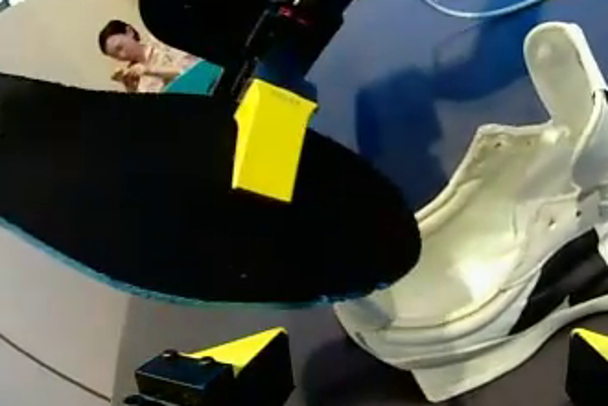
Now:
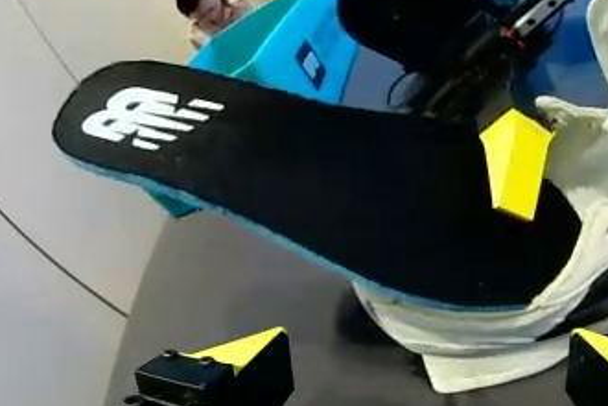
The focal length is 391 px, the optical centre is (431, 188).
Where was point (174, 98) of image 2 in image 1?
moved
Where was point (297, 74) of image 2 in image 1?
hidden
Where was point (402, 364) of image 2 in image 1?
[392, 386]
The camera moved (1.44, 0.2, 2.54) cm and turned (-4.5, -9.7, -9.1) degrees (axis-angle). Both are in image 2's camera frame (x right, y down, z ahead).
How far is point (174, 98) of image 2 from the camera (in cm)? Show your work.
In image 1: it moved, so can't triangulate
Estimated depth ~ 11.2 cm
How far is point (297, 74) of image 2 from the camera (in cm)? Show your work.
In image 1: hidden, so can't triangulate
Estimated depth ~ 42.2 cm
